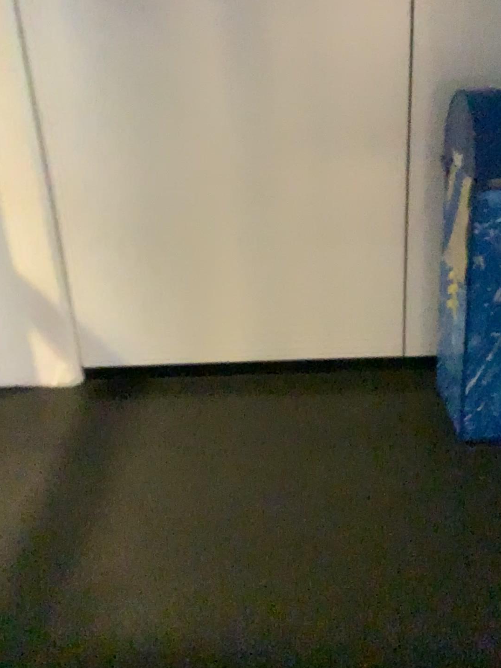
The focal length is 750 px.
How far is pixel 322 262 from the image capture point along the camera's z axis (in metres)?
2.69

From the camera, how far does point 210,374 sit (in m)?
2.93

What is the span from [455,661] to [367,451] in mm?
823

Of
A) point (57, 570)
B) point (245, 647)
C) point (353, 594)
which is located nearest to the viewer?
point (245, 647)

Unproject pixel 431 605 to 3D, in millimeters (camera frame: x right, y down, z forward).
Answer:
(447, 670, 1887)

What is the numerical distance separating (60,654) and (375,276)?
1.59 m

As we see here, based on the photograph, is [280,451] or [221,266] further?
[221,266]

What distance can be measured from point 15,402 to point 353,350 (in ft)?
4.31

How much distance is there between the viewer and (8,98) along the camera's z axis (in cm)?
246

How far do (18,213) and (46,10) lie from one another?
69 cm

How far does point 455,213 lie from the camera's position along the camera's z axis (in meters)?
2.20

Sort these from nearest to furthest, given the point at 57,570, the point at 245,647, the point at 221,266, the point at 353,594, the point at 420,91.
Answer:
the point at 245,647
the point at 353,594
the point at 57,570
the point at 420,91
the point at 221,266

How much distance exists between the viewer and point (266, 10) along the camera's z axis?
90.8 inches

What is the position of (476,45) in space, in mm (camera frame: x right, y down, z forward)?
(715, -911, 2321)

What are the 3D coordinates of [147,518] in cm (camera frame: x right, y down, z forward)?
(-30, 54, 225)

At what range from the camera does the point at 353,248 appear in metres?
2.66

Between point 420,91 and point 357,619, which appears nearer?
point 357,619

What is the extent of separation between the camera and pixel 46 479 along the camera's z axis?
96.2 inches

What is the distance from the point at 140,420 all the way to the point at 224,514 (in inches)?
24.9

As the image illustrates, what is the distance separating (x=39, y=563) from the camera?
2101 millimetres

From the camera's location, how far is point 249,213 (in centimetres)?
262

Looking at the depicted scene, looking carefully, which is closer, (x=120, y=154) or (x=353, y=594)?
(x=353, y=594)

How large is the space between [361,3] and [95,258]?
1263mm
